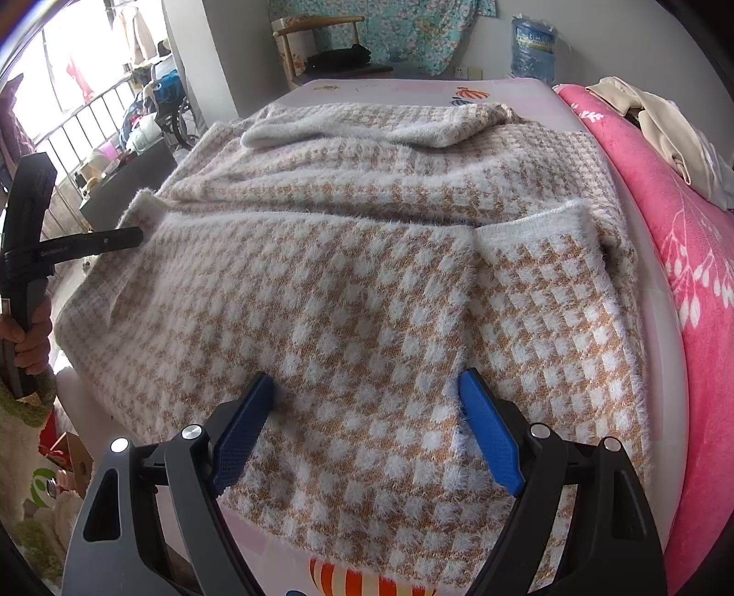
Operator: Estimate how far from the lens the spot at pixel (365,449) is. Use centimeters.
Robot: 9.4 cm
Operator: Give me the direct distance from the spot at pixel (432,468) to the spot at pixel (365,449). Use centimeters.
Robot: 2.6 cm
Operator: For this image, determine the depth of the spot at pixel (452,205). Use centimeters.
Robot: 13.4 cm
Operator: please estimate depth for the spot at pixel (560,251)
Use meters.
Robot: 0.112 m
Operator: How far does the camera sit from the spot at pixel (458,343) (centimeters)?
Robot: 11.2 cm
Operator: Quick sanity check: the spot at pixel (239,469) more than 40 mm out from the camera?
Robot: Yes
